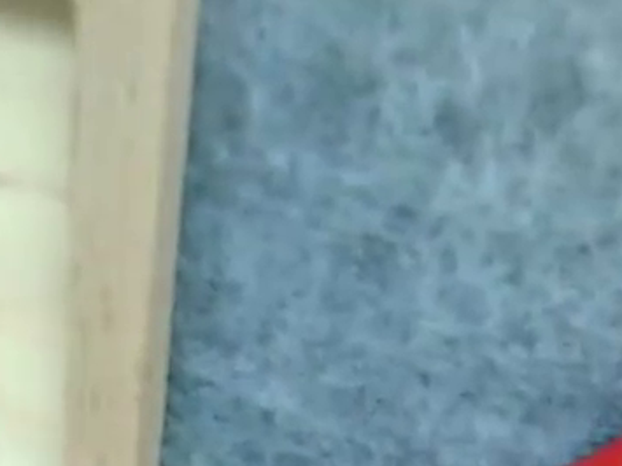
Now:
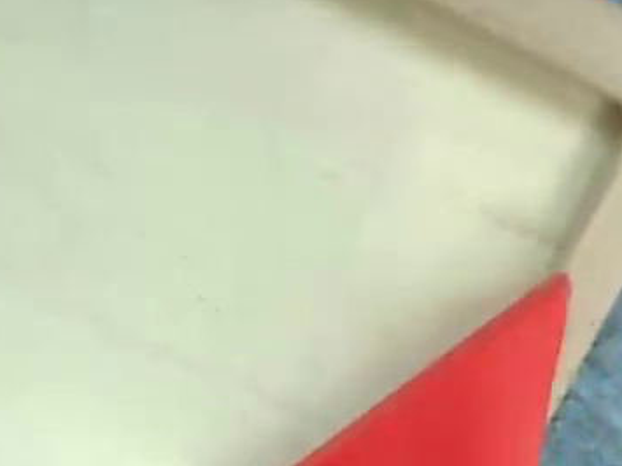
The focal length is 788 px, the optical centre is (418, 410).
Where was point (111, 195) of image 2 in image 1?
out of view
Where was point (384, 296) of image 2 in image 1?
out of view
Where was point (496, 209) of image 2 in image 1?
out of view
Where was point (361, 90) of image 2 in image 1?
out of view
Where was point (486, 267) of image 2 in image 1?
[15, 244]
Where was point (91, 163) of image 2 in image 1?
out of view
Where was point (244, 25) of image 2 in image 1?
out of view
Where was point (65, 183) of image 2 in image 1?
out of view
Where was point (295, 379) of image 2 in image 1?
out of view
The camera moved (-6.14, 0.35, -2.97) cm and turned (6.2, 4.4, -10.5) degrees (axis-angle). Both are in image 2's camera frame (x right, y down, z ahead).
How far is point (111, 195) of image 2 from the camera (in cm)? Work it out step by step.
In image 1: out of view, so can't triangulate
Depth by eye ≈ 11.9 cm
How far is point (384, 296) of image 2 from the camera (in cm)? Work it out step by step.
In image 1: out of view, so can't triangulate
Depth by eye ≈ 12.3 cm
